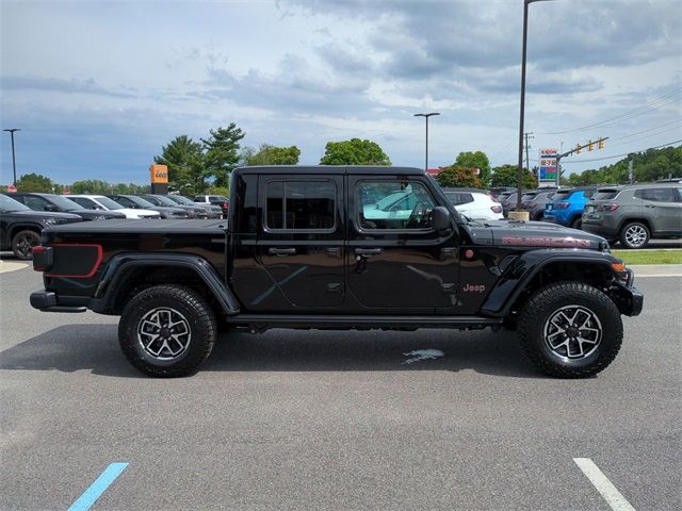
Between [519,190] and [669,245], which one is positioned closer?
[669,245]

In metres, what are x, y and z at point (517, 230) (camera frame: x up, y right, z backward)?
(0.22, 1.56, -5.16)

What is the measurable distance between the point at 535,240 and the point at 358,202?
1.56m

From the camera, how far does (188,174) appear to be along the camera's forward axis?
236 ft

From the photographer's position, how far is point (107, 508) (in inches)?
120

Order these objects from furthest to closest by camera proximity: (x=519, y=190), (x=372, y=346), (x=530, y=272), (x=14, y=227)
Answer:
(x=519, y=190) → (x=14, y=227) → (x=372, y=346) → (x=530, y=272)

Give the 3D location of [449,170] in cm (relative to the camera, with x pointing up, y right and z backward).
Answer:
(855, 1092, -5897)

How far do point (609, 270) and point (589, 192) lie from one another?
55.7 ft

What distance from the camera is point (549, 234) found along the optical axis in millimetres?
5086

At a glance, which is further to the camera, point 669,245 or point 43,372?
point 669,245

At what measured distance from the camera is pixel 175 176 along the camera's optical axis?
75625 mm

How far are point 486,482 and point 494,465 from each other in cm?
22

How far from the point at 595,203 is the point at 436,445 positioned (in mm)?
13439

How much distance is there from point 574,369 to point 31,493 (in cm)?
409

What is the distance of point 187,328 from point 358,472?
2293 mm

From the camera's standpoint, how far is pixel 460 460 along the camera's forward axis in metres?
3.53

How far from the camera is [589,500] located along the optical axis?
3.07 m

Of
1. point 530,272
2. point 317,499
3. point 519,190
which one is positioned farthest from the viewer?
point 519,190

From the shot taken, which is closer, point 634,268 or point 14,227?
point 634,268

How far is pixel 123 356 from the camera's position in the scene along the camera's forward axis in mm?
5859

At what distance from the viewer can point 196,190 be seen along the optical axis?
70938mm

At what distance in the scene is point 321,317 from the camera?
5.11m

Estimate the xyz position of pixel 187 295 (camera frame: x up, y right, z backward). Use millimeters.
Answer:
(-346, -1332, -5055)
